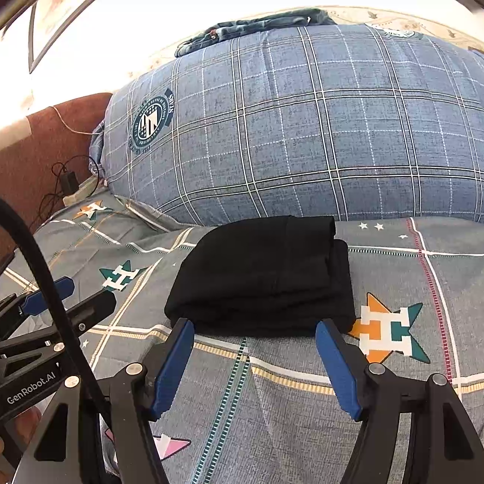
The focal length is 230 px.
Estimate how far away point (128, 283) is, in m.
0.395
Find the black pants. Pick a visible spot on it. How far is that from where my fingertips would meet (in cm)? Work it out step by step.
Where the fingertips would meet: at (252, 327), depth ~ 12.9 cm
Black pants: at (264, 275), depth ~ 22.0 cm
Forward = object depth - fingertip depth = 22.0 - 12.9 = 9.1 cm
Right of the fingertips ~ 1.2 cm
Down from the fingertips ~ -2.6 cm
Distance = sqrt(forward**2 + right**2 + down**2) = sqrt(9.1**2 + 1.2**2 + (-2.6)**2) = 9.5 cm
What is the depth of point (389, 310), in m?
0.216
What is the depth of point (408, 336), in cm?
18.4
